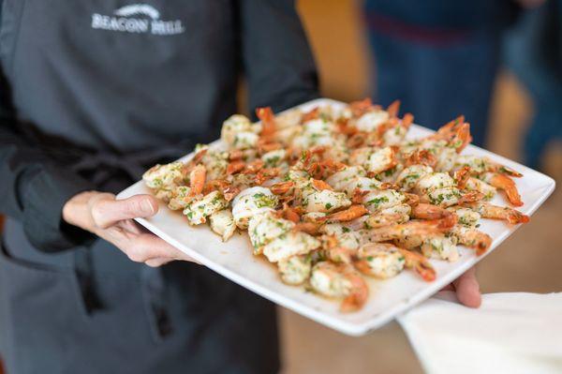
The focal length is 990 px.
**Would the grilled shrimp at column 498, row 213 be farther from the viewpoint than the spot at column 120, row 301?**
No

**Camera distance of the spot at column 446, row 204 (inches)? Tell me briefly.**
Depth: 37.5 in.

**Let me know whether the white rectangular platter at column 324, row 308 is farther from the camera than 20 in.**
Yes

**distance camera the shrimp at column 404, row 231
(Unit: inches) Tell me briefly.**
Estimated at 35.5 in.

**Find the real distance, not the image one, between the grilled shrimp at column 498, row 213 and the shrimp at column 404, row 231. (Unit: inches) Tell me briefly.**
About 4.1 in.

